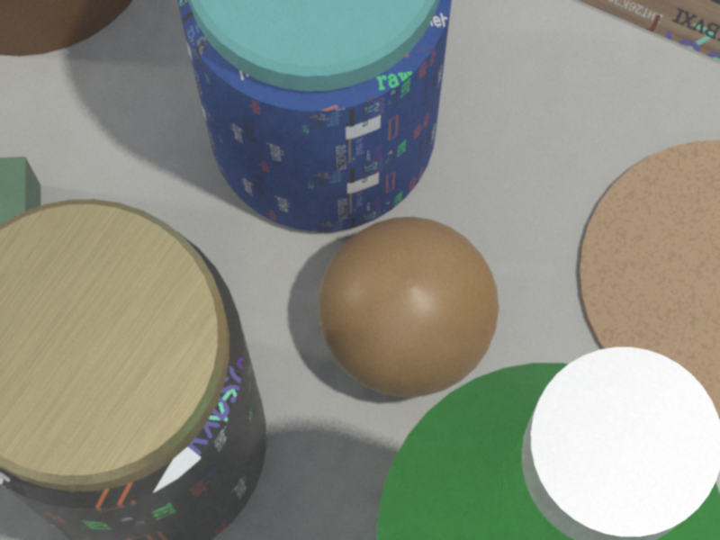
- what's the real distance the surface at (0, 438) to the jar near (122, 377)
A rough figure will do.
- ~3 centimeters
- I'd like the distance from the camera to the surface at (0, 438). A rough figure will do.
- ~44 centimeters
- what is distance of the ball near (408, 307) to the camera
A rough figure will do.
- ~54 centimeters
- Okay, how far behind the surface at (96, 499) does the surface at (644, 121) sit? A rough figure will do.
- ~16 centimeters
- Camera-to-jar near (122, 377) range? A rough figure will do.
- ~45 centimeters
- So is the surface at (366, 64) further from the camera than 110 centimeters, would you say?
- no
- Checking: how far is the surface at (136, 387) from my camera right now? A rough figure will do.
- ~44 centimeters
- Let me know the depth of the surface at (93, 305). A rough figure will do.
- ~45 centimeters
